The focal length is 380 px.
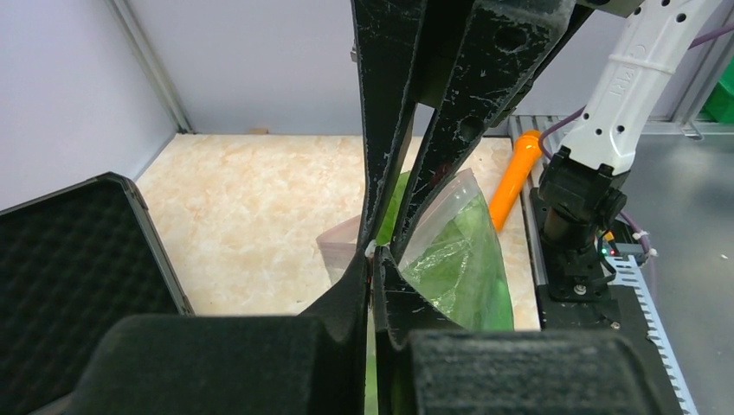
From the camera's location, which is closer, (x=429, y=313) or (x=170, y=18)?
(x=429, y=313)

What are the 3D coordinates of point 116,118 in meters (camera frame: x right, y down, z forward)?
(-0.490, -0.169, 0.707)

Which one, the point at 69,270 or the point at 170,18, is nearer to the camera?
the point at 69,270

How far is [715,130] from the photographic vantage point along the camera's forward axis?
644 mm

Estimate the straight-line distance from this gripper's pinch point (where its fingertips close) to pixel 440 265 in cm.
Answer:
4.8

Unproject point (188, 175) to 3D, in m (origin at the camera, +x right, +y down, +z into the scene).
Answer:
(-0.357, -0.063, 0.719)

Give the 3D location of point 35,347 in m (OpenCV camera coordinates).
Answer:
(-0.359, 0.150, 0.394)

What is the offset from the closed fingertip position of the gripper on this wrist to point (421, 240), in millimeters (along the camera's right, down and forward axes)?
(23, -3, 33)

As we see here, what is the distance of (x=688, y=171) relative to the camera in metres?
0.591

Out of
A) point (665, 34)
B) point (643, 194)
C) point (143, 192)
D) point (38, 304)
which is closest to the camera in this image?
point (665, 34)

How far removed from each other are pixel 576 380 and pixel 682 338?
0.522m

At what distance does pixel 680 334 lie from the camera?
1.367 feet

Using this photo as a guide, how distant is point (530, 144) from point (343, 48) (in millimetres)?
384

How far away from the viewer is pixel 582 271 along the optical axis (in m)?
0.468

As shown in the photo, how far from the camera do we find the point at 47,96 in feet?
1.904

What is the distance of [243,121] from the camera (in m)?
0.866

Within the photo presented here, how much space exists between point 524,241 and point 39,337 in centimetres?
59.7

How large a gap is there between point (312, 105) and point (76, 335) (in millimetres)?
577

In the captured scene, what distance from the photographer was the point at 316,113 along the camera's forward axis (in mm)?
825

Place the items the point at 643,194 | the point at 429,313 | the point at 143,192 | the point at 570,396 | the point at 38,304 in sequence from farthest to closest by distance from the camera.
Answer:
the point at 143,192 → the point at 643,194 → the point at 38,304 → the point at 429,313 → the point at 570,396

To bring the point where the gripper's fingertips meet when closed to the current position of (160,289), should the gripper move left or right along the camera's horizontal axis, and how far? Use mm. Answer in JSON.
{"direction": "left", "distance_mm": 246}

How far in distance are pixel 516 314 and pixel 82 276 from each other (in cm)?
50.7

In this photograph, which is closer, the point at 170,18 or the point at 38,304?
the point at 38,304

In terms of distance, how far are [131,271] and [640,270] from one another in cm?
62.5

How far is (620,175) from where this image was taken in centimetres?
39.6

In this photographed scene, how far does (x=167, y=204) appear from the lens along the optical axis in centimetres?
66.5

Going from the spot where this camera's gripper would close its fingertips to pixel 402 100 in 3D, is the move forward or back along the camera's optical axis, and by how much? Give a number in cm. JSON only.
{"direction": "back", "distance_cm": 3.3}
